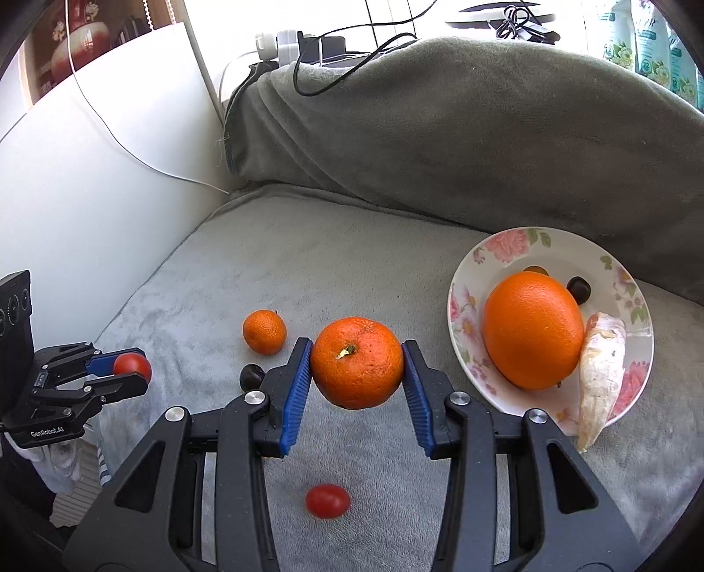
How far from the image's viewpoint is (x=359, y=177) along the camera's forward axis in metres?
0.305

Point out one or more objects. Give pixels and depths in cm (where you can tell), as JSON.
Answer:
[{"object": "wrapped packet", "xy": [601, 374]}, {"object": "tangerine", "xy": [357, 362], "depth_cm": 9.9}, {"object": "grey blanket", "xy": [273, 264], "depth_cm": 29.7}, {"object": "floral plate", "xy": [462, 282], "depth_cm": 18.8}]

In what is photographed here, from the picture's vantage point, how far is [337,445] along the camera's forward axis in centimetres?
15.1

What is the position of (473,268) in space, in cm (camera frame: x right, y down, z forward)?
(9.3, -0.8, 19.6)

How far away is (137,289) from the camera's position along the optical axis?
0.344 meters

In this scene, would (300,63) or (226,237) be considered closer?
(300,63)

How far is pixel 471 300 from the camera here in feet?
0.597

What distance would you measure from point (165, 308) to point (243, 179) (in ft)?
0.977

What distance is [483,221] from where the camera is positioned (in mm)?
251

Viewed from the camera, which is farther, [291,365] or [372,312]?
[372,312]

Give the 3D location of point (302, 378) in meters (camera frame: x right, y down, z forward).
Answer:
(-0.019, 0.037, 0.094)

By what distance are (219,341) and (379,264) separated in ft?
0.568

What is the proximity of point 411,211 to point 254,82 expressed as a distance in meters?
0.299

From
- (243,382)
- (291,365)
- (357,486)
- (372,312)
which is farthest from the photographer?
(372,312)

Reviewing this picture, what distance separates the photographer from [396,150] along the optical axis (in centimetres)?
24.2

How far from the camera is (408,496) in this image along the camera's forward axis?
0.118 m

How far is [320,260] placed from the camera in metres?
0.284

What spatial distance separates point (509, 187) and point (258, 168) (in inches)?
14.26
